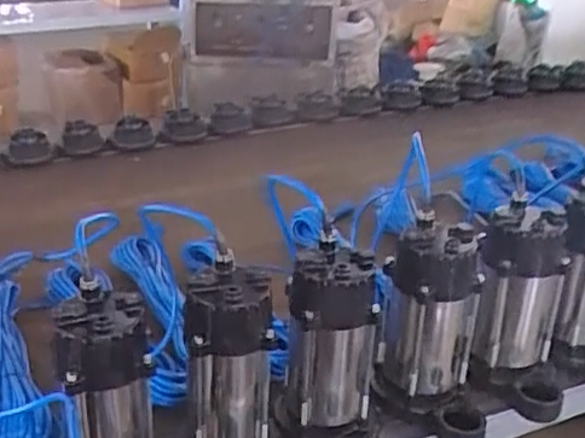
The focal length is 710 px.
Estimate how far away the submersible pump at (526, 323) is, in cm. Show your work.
Edges: (526, 202), (515, 410)
True size ≈ 26.1 cm
Size in the image = √((526 - 515)² + (410 - 202)²) = 208 px
Distance = focal length · true size / size in the image = 710 · 26.1 / 208 = 89.1 cm
